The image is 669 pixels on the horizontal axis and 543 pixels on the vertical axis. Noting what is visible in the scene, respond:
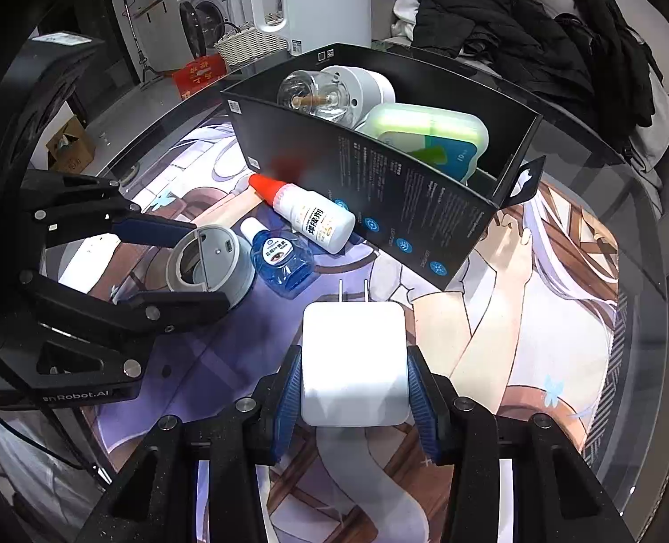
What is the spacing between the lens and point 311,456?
0.358 ft

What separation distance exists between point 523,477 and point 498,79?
51.0cm

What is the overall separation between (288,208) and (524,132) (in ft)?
0.540

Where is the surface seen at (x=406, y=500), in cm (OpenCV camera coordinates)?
(3.3, 11.1, 9.4)

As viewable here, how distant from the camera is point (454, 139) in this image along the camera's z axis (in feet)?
0.300

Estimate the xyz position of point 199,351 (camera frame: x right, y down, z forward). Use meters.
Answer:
(-0.078, 0.044, 0.137)

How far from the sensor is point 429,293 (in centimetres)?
14.4

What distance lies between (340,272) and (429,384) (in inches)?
3.31

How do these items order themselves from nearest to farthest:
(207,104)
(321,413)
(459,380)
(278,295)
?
(321,413), (459,380), (278,295), (207,104)

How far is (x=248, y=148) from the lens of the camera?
17.3 cm

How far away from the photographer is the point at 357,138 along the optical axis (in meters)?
0.102

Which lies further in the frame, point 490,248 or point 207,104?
point 207,104

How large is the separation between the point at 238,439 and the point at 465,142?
12.9 cm

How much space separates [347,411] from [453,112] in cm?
13.1

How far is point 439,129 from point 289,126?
0.074 metres

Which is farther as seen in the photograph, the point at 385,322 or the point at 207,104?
the point at 207,104

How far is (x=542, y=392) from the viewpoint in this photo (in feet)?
0.361

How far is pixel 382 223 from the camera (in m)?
0.137

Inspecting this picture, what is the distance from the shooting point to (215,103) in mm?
283

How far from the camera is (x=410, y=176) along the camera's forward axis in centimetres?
9.8

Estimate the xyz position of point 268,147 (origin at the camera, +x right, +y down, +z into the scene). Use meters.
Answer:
(-0.042, -0.078, 0.154)

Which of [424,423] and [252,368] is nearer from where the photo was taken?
[424,423]

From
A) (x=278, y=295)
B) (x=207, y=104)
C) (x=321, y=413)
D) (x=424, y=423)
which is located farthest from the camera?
(x=207, y=104)
